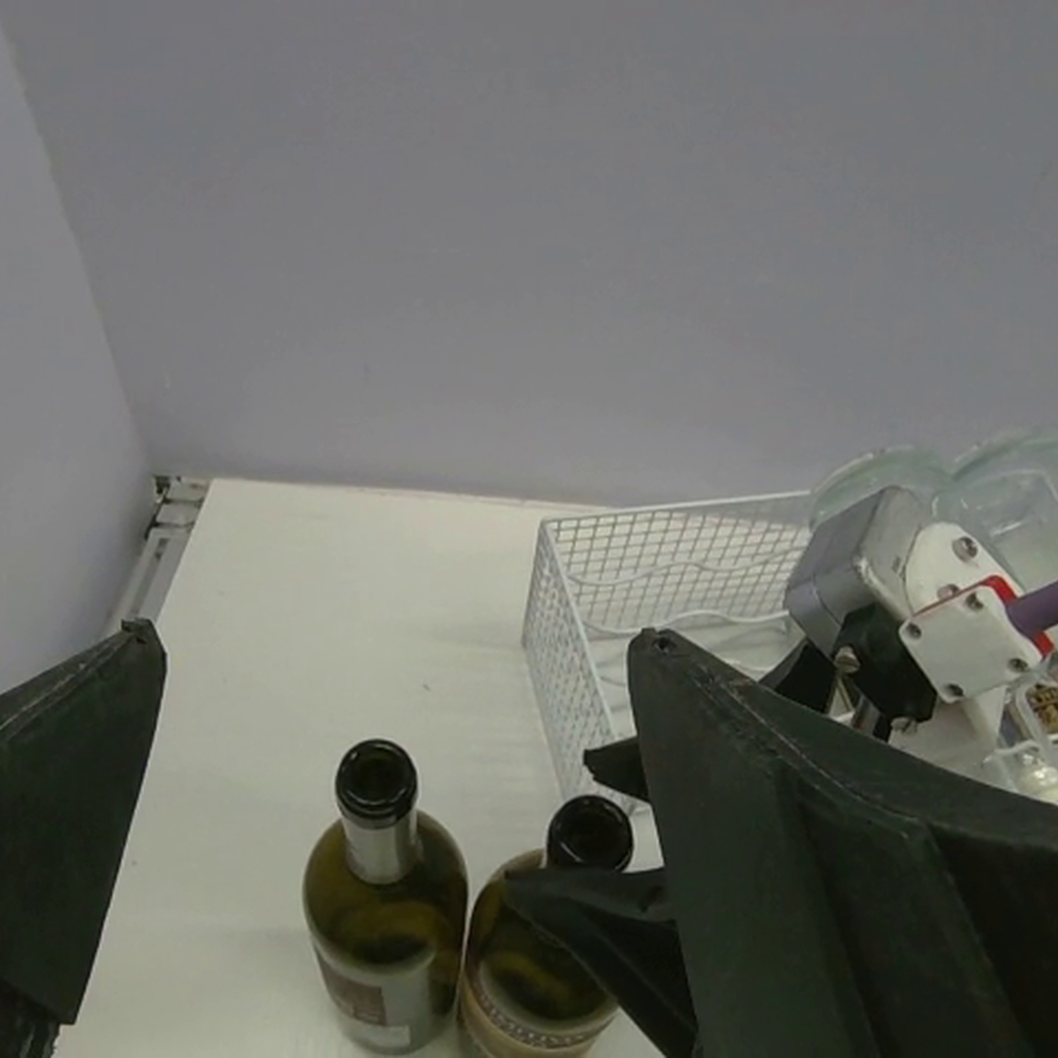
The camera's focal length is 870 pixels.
**Question:** Would you mind estimating how wide the dark cap @ [378, 783] is? Measure in centimeters.
**Answer:** roughly 2.9 cm

**Question:** Which of the dark cap @ [378, 783] and the label @ [481, 1023] is at the front, depth-wise?
**Answer:** the dark cap

